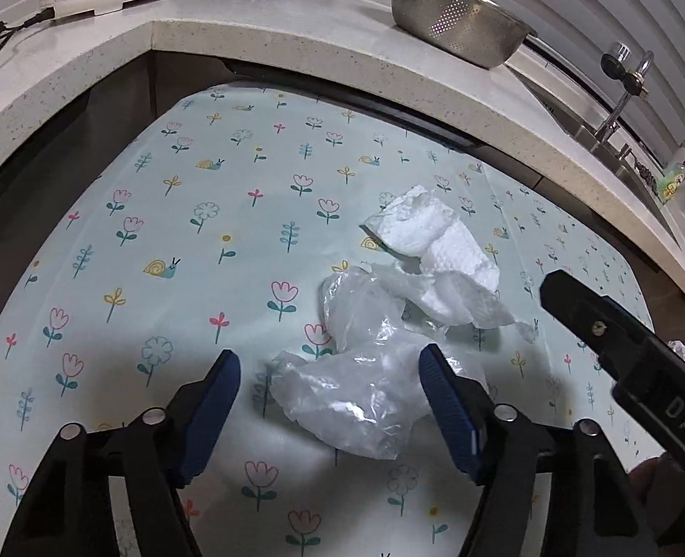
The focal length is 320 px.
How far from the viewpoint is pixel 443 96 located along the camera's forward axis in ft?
0.870

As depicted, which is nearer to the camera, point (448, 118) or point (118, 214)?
point (118, 214)

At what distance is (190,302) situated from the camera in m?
0.152

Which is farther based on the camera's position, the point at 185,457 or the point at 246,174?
the point at 246,174

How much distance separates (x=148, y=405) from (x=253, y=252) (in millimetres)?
104

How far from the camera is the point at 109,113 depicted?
23.1 cm

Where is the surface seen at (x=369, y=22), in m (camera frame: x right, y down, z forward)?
(0.046, -0.373, 0.353)

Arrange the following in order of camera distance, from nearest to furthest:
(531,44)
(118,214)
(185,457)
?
(185,457), (118,214), (531,44)

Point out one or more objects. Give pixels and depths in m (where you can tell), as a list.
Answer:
- crumpled clear plastic bag (356,386)
- flowered tablecloth (203,221): 0.183 m
- crumpled white paper towel (438,253): 0.183 m

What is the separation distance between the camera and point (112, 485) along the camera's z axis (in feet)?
0.297

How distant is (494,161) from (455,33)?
0.222 m

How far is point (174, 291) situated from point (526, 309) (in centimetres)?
24.1

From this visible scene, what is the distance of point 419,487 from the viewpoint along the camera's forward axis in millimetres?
130

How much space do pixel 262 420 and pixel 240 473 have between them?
0.028 meters

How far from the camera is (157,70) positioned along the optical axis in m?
0.266

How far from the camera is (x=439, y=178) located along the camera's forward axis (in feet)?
0.911

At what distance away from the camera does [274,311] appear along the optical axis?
16.4cm

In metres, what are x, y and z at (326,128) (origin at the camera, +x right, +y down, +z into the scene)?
(-0.014, -0.140, 0.275)
